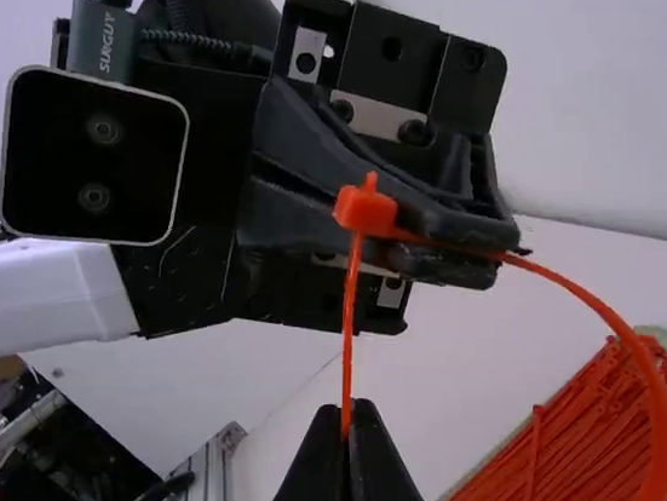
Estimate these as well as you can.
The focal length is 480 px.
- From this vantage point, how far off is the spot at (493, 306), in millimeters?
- 680 millimeters
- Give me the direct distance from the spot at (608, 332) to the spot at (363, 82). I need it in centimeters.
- 49.0 centimeters
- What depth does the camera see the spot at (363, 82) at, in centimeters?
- 14.1 centimeters
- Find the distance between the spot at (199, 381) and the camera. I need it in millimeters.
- 808 millimeters
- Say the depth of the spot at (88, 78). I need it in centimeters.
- 11.9 centimeters
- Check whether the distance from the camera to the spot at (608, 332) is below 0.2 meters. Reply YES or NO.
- NO
